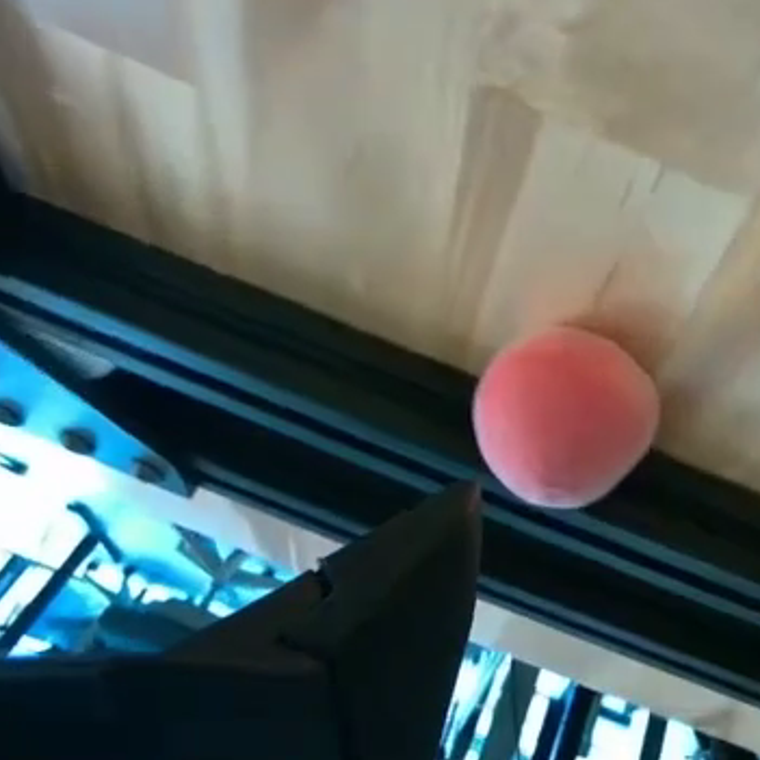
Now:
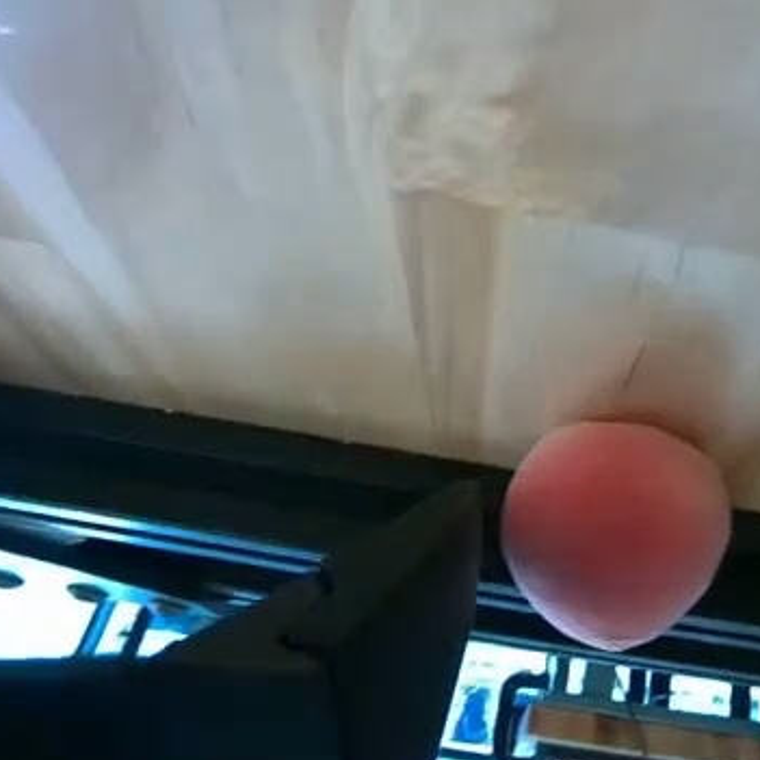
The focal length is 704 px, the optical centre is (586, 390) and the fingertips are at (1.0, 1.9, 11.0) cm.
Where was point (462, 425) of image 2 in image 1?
[459, 326]
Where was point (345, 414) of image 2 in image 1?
[367, 297]
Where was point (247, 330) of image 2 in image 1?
[320, 200]
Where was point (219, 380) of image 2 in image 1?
[276, 247]
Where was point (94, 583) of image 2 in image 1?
[93, 429]
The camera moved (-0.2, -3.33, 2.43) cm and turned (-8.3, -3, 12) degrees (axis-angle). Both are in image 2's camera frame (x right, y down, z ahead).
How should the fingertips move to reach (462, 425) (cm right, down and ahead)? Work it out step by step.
Match in image 1: (459, 326)
Lens distortion: small
Without the rotation = (459, 326) rotated by (8.3, 3, -12) degrees = (473, 247)
Shift in y = 247 − 425 = -178 px
Pixels from centre = 247 − 390 = -143 px
Depth = (focal length × move down − pixels from centre × move ahead) / shift = (704 × (-3.33) − (-143) × 2.43) / (-178) = (-2344.32 − (-347.49)) / (-178) = -1996.83 / (-178) = 11.2 cm
Right of the camera = (x − centre x) × depth / focal length = (462 − 586) × 11.2 / 704 = -2.0 cm
Down from the camera = (y − centre y) × depth / focal length = (425 − 390) × 11.2 / 704 = 0.6 cm
Offset = (right, down, depth) − fingertips = (-2.0, 0.6, 11.2) − (1.0, 1.9, 11.0) = (-3.0, -1.3, 0.2) cm
Between the fingers? maybe
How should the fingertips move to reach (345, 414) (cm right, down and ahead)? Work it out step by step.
Match in image 1: (367, 297)
Lens distortion: small
Without the rotation = (367, 297) rotated by (8.3, 3, -12) degrees = (376, 238)
Shift in y = 238 − 414 = -176 px
Pixels from centre = 238 − 390 = -152 px
Depth = (focal length × move down − pixels from centre × move ahead) / shift = (704 × (-3.33) − (-152) × 2.43) / (-176) = (-2344.32 − (-369.36)) / (-176) = -1974.96 / (-176) = 11.2 cm
Right of the camera = (x − centre x) × depth / focal length = (345 − 586) × 11.2 / 704 = -3.8 cm
Down from the camera = (y − centre y) × depth / focal length = (414 − 390) × 11.2 / 704 = 0.4 cm
Offset = (right, down, depth) − fingertips = (-3.8, 0.4, 11.2) − (1.0, 1.9, 11.0) = (-4.8, -1.5, 0.2) cm
Between the fingers? maybe
